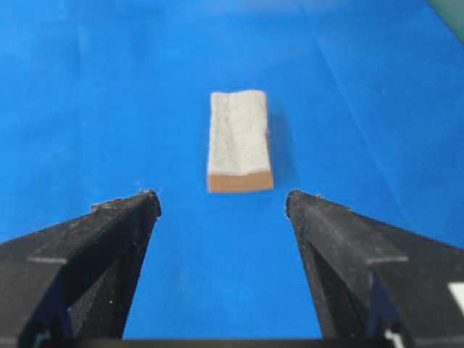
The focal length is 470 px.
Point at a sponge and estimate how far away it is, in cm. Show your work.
Location: (239, 162)
Endpoints: (209, 141), (268, 141)
Span in the image = 268 - 209 = 59 px
Actual span ≈ 5.4 cm
Distance from the camera = focal length · actual span / span in the image = 470 · 5.4 / 59 = 43.0 cm
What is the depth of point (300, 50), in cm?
54.5
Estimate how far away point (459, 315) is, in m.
0.07
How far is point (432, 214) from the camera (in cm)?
39.2
